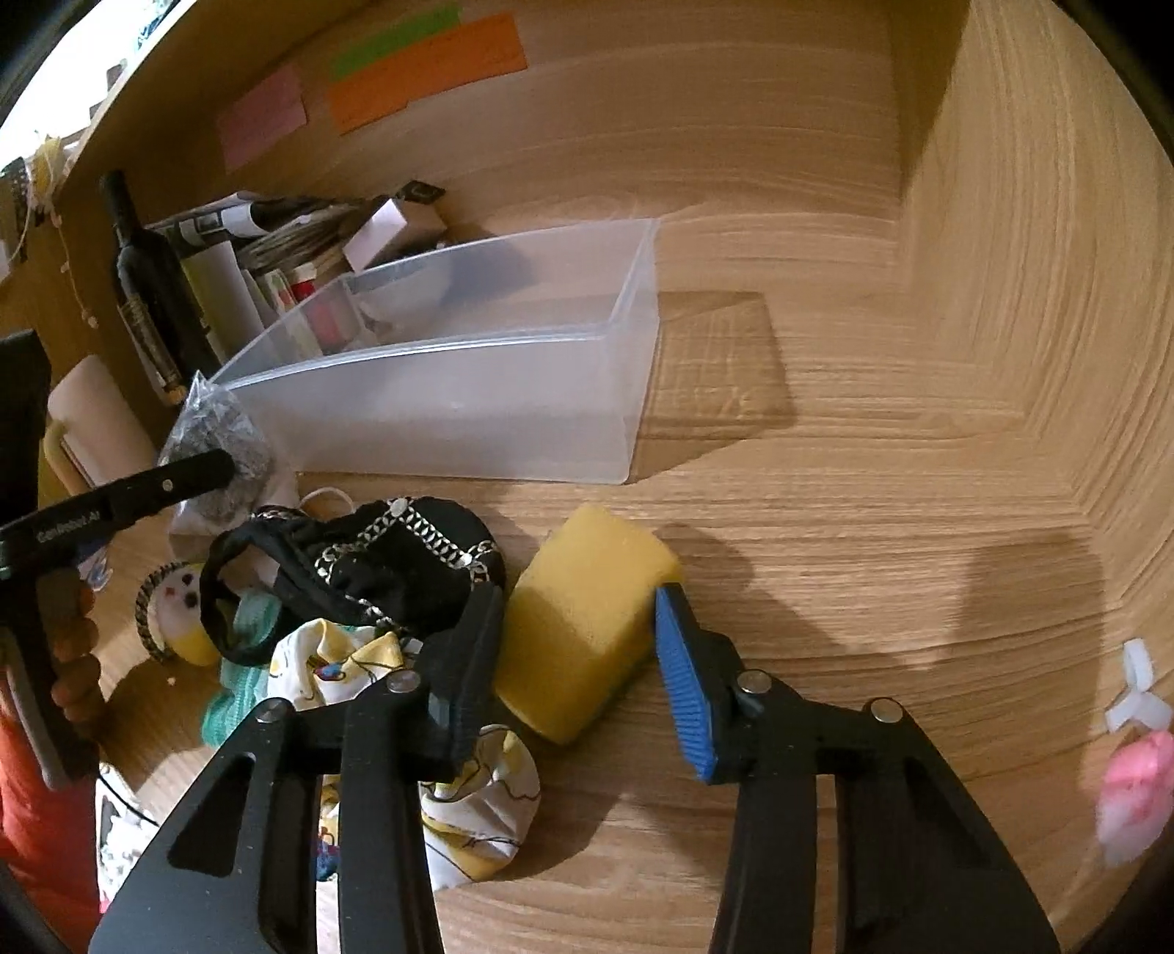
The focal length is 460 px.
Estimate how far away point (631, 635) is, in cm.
10.9
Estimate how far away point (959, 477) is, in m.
0.15
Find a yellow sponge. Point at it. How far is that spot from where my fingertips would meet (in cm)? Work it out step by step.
Where the fingertips would meet: at (581, 611), depth ≈ 12.9 cm
Yellow sponge: at (588, 624), depth ≈ 11.0 cm
Forward = object depth − fingertip depth = 11.0 − 12.9 = -1.9 cm
Right of the fingertips ≈ 0.2 cm
Down from the fingertips ≈ -0.2 cm
Straight-line distance = √(forward² + right² + down²) = √((-1.9)² + 0.2² + (-0.2)²) = 1.9 cm
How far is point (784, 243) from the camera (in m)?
0.34
